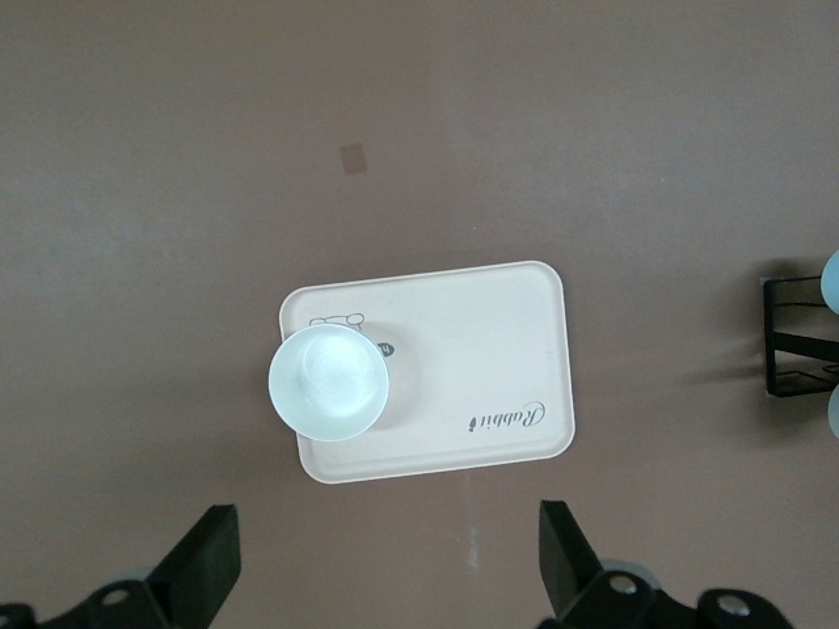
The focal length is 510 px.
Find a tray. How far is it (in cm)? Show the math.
Pixel: (473, 340)
Endpoints: (417, 275), (440, 470)
Size in pixels = sqrt((440 - 417)^2 + (470 - 275)^2) = 196 px
Actual size ≈ 21.9 cm
Distance from the camera = focal length * actual size / size in pixels = 510 * 21.9 / 196 = 57.0 cm
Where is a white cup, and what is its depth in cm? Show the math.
Pixel: (328, 374)
Endpoints: (269, 382), (388, 382)
Size in pixels = 388 - 269 = 119 px
Actual size ≈ 11.9 cm
Distance from the camera = focal length * actual size / size in pixels = 510 * 11.9 / 119 = 51.0 cm
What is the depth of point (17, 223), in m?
0.536
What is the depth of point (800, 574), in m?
0.590
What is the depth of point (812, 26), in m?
0.526
